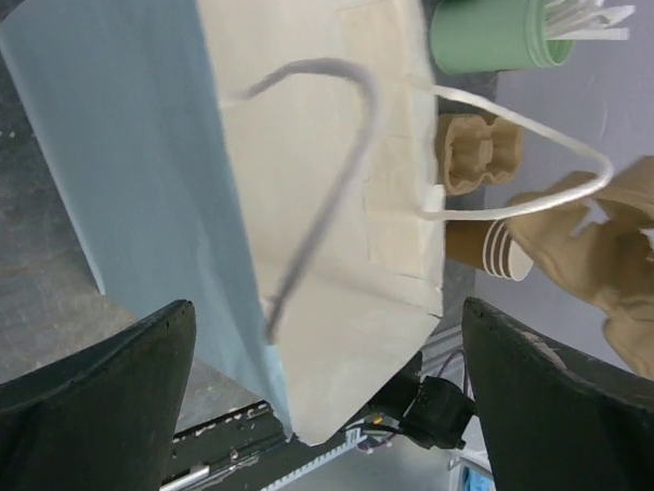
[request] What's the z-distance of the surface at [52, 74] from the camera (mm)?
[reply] 272 millimeters.
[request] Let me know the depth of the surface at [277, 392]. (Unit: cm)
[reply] 19.7 centimeters.
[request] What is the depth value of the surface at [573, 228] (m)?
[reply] 0.275 meters.
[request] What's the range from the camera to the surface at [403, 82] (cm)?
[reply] 24.5 centimeters.
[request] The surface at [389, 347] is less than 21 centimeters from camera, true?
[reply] No.
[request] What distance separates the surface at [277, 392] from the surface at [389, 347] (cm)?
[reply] 8.9 centimeters.
